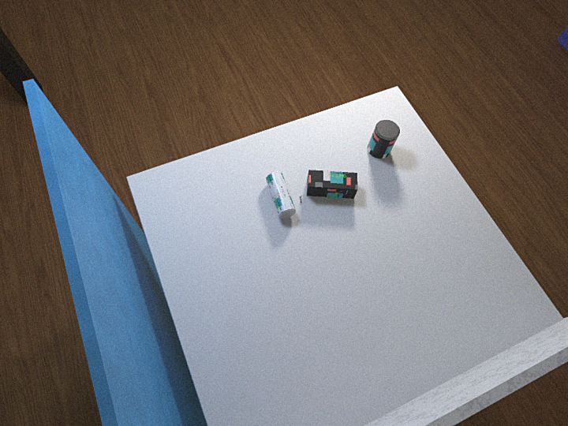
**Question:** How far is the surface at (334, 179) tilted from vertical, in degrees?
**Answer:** 90

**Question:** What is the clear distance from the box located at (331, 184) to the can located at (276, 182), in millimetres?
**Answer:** 52

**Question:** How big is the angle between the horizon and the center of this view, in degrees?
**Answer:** 65

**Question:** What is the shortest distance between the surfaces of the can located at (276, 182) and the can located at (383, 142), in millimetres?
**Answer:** 293

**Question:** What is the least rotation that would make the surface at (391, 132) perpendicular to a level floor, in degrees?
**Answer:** 89

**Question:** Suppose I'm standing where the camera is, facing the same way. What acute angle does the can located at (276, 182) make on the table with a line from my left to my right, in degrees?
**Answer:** 72

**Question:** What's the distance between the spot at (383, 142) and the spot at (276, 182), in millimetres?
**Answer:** 342

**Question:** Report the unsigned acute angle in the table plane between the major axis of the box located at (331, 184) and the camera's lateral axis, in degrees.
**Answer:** 3

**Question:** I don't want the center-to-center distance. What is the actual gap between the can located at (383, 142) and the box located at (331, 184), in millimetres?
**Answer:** 115

